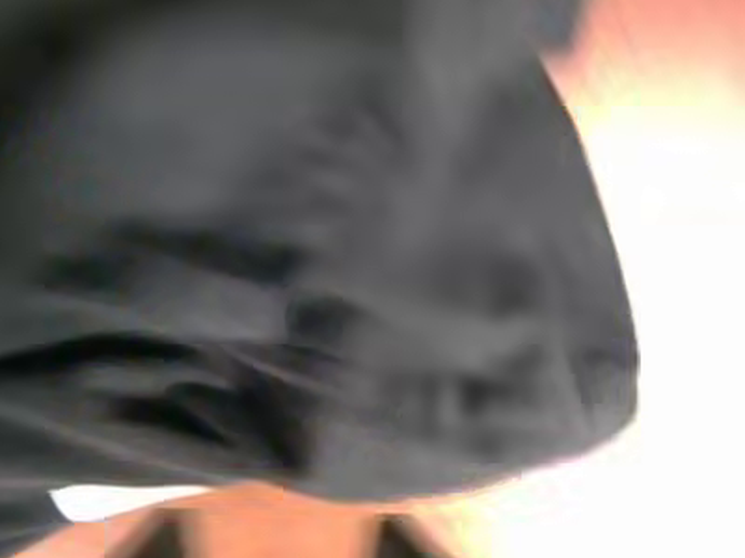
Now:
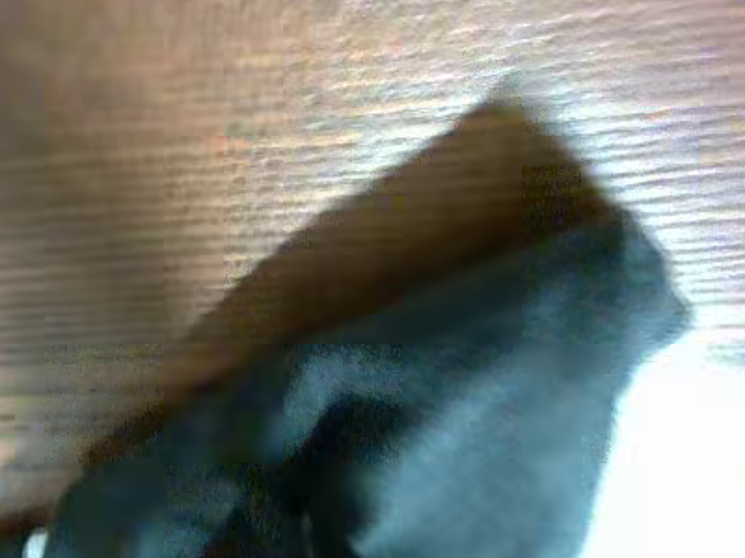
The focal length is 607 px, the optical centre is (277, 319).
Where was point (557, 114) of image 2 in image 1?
out of view
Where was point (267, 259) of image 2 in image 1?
out of view
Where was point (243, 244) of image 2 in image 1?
out of view
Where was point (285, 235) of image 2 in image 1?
out of view
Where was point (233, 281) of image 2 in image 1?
out of view
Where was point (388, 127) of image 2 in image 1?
out of view
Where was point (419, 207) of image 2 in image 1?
out of view
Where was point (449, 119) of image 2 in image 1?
out of view
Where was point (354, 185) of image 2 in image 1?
out of view
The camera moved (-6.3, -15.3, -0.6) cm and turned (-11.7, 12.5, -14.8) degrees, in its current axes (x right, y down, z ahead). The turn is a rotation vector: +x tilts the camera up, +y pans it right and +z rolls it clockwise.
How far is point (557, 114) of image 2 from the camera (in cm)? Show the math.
Same point in image 1: out of view, so can't triangulate
Depth ~ 10.1 cm
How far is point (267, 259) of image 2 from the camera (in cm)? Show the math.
Same point in image 1: out of view, so can't triangulate
Depth ~ 11.0 cm
